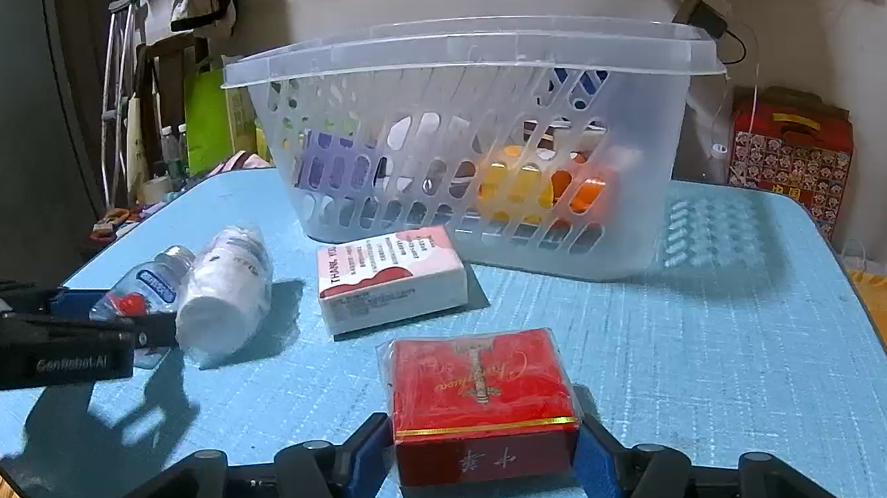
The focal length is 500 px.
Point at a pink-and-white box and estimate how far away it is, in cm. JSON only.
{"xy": [397, 275], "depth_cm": 22.9}
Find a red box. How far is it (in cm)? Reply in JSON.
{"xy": [479, 407], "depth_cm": 13.7}
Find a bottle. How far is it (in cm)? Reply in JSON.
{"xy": [150, 287], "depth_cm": 21.2}
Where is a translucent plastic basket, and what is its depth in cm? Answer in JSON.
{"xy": [530, 134], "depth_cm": 21.9}
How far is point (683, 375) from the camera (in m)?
0.200
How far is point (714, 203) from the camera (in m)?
0.335
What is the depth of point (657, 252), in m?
0.282
